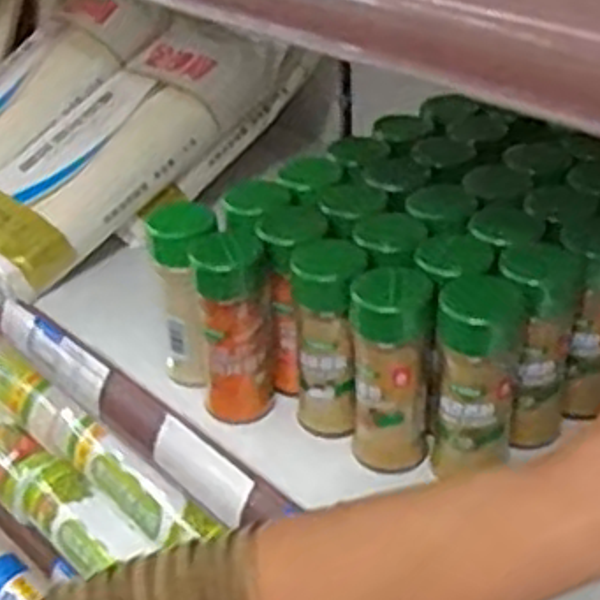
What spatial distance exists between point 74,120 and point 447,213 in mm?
341

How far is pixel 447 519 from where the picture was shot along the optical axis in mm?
338

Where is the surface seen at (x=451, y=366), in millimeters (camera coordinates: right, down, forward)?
(74, 33, 507)

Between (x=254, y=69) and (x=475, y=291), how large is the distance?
0.339 metres

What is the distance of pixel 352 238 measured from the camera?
55.4 cm

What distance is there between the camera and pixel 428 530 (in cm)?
33.9

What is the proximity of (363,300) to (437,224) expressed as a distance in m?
0.080

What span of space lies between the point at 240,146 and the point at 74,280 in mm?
170

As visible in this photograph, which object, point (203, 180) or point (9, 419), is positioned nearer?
point (203, 180)

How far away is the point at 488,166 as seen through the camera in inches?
24.47

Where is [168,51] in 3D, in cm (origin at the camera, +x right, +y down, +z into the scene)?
(-10.4, -19.5, 80.2)

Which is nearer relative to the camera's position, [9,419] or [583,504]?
[583,504]

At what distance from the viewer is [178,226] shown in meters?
0.560

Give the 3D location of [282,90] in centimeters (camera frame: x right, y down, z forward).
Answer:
(-1.5, -16.5, 81.2)

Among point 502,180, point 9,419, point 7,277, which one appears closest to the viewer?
point 502,180

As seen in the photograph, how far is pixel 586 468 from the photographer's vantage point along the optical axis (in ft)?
1.073

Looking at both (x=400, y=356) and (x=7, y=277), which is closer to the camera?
(x=400, y=356)

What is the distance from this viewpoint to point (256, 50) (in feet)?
2.555

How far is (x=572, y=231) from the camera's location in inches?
21.94

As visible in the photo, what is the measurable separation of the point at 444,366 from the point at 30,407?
1.709ft

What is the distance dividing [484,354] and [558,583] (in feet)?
0.566

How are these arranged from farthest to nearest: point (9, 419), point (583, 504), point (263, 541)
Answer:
1. point (9, 419)
2. point (263, 541)
3. point (583, 504)

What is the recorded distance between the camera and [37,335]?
0.691 meters
